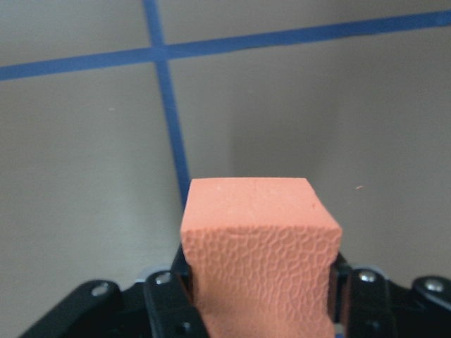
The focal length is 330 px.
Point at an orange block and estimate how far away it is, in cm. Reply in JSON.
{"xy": [261, 237], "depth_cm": 12.2}
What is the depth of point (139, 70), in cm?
24.0
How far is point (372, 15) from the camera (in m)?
0.226
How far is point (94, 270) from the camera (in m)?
0.270
